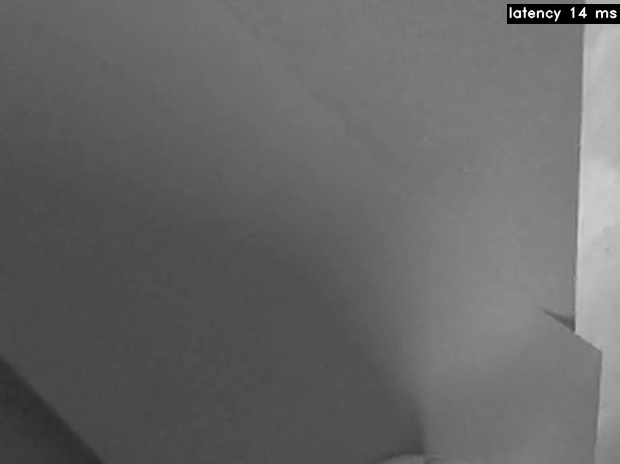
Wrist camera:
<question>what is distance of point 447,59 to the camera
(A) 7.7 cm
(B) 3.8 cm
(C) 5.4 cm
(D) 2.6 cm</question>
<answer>(A) 7.7 cm</answer>
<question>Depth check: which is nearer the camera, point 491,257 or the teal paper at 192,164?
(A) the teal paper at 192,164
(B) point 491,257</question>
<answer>(A) the teal paper at 192,164</answer>
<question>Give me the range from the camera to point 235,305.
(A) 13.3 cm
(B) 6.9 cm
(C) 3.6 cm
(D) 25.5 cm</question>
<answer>(B) 6.9 cm</answer>
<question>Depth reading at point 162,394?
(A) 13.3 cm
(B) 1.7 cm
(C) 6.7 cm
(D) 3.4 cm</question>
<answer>(C) 6.7 cm</answer>
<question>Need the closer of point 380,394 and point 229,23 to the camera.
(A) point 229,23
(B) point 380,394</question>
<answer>(A) point 229,23</answer>
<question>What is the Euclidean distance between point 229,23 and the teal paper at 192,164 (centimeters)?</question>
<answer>1.1 cm.</answer>
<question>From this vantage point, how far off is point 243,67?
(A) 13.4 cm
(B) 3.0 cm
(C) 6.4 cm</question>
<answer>(C) 6.4 cm</answer>
